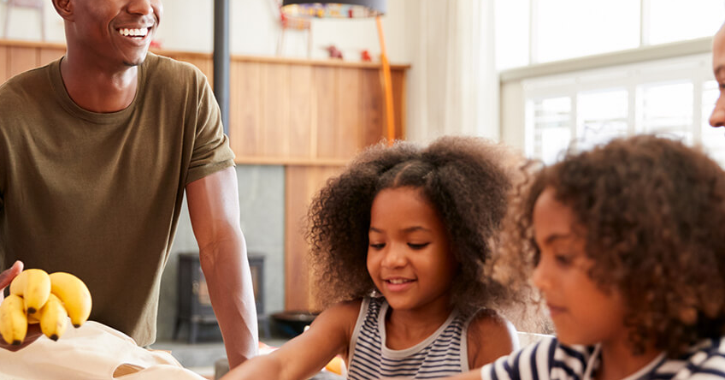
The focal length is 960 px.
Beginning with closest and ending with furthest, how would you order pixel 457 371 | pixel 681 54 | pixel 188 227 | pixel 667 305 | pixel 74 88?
pixel 667 305 < pixel 457 371 < pixel 74 88 < pixel 681 54 < pixel 188 227

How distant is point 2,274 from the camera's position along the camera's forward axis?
54.5 inches

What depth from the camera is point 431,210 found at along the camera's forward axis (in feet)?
4.78

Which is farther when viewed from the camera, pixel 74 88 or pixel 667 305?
pixel 74 88

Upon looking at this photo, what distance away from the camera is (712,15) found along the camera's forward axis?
611cm

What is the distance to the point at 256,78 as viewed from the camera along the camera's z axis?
8.06 metres

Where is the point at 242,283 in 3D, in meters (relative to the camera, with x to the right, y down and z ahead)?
(-0.25, 0.19, 1.98)

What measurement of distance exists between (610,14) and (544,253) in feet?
20.8

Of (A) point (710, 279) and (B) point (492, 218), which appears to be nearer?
(A) point (710, 279)

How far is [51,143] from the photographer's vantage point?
6.30 feet

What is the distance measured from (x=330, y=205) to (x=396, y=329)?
9.6 inches

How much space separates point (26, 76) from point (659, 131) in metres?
1.42

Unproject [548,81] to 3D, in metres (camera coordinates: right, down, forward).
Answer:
(1.45, -0.84, 7.44)

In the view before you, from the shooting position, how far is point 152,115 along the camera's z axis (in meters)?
2.02

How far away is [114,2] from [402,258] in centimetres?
85

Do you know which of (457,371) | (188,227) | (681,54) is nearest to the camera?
(457,371)

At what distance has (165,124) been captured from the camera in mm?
2010

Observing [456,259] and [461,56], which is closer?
[456,259]

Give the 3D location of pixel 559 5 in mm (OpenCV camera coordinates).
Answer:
(1545, -1444, 7517)

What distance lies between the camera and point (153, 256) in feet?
6.57

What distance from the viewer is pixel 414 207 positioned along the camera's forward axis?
4.78 feet

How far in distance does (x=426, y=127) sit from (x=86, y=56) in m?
6.50

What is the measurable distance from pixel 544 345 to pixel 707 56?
5.46 m
